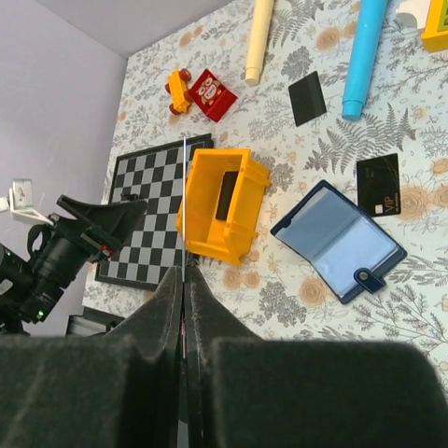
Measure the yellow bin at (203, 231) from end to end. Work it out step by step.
Physical size ~ 18.4 cm
Edges: (209, 256), (237, 148)
Apparent size = sqrt((237 - 209)**2 + (256 - 148)**2) = 112 px
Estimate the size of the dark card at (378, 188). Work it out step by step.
Physical size ~ 8.2 cm
Edges: (377, 157), (379, 215)
Apparent size = sqrt((379 - 377)**2 + (215 - 157)**2) = 58 px
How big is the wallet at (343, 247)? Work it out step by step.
Physical size ~ 14.7 cm
Edges: (298, 203), (383, 286)
Apparent size = sqrt((383 - 298)**2 + (286 - 203)**2) = 119 px
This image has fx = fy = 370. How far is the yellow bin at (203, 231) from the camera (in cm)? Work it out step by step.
Depth = focal length * physical size / apparent size = 370 * 18.4 / 112 = 60.8 cm
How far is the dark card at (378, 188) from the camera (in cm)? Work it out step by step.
Depth = focal length * physical size / apparent size = 370 * 8.2 / 58 = 52.3 cm
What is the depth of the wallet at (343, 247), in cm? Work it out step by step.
Depth = focal length * physical size / apparent size = 370 * 14.7 / 119 = 45.7 cm
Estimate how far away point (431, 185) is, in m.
0.448
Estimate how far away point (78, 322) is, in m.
0.933
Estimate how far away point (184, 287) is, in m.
0.117
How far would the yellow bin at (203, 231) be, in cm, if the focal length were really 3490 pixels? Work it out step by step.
Depth = focal length * physical size / apparent size = 3490 * 18.4 / 112 = 573.4 cm
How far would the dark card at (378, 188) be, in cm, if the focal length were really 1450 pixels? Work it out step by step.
Depth = focal length * physical size / apparent size = 1450 * 8.2 / 58 = 205.0 cm
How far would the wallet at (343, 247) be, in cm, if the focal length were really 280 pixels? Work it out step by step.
Depth = focal length * physical size / apparent size = 280 * 14.7 / 119 = 34.6 cm
